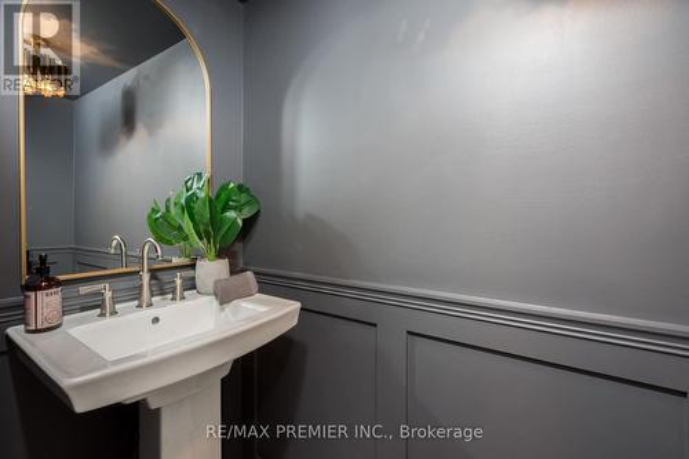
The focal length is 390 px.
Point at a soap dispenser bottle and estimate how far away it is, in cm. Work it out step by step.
Pixel: (42, 299)
Edge pixels: (39, 332), (44, 254)
Span in the image = √((44 − 39)² + (332 − 254)²) = 78 px
Real span ≈ 18.7 cm
Distance from the camera = focal length × real span / span in the image = 390 × 18.7 / 78 = 93.5 cm
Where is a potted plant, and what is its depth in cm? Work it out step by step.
Pixel: (204, 223)
Edge pixels: (197, 290), (221, 185)
Span in the image = √((221 − 197)² + (290 − 185)²) = 108 px
Real span ≈ 34.2 cm
Distance from the camera = focal length × real span / span in the image = 390 × 34.2 / 108 = 123.5 cm
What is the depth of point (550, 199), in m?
0.922
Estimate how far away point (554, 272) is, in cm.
92.2
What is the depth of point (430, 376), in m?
1.105
